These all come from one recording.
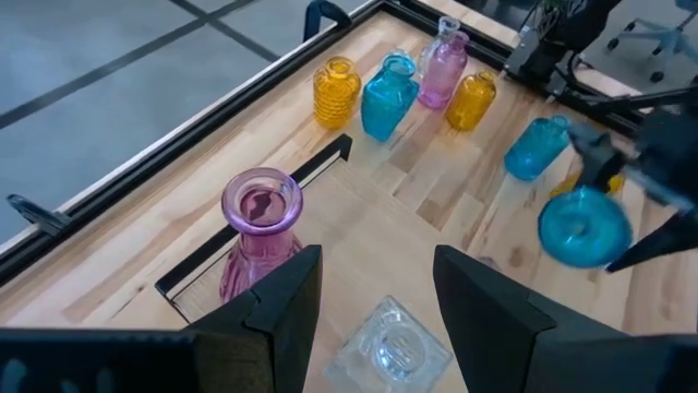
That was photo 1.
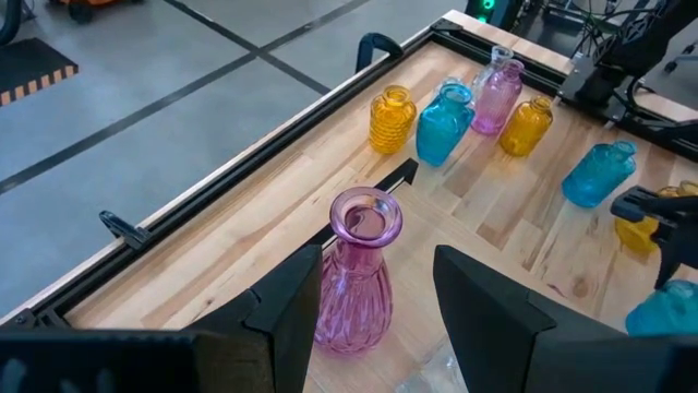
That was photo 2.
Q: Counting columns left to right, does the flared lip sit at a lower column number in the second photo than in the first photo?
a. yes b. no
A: b
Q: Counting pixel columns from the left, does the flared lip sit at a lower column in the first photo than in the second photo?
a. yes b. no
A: a
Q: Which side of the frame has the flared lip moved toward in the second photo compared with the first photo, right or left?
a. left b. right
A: b
